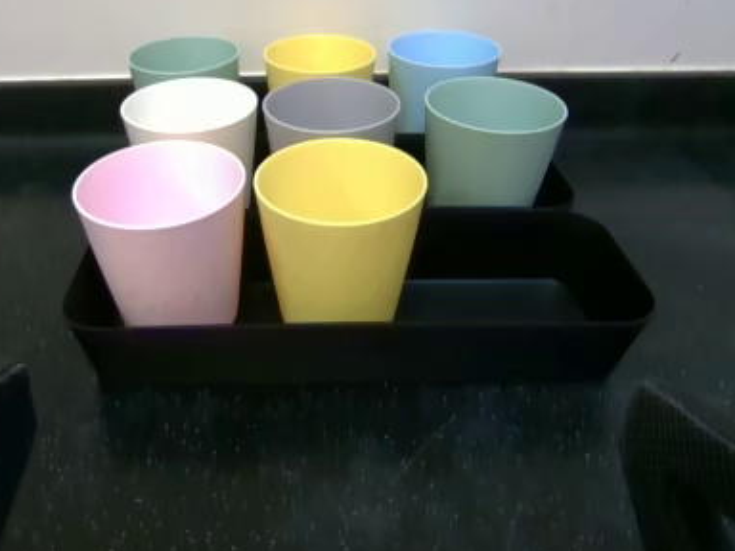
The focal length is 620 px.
Looking at the tray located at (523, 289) and the pink cup, the one closer to the robot's fingers is the pink cup.
